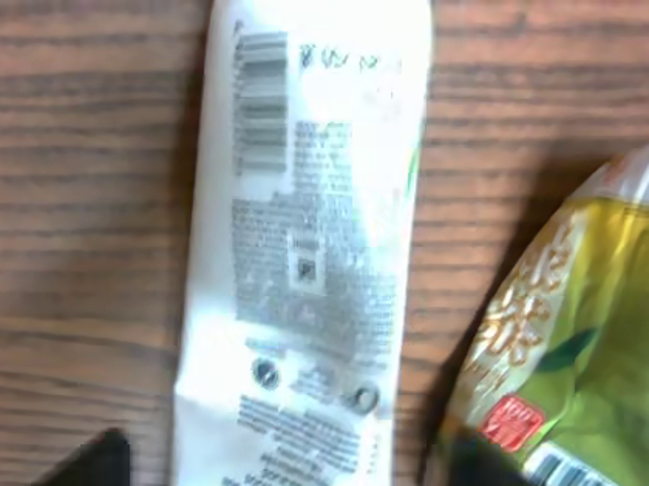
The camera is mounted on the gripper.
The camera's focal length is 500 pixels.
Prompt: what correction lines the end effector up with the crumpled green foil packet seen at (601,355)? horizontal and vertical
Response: Right by 0.080 metres and up by 0.002 metres

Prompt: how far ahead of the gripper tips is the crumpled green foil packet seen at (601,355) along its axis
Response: Approx. 0.031 metres

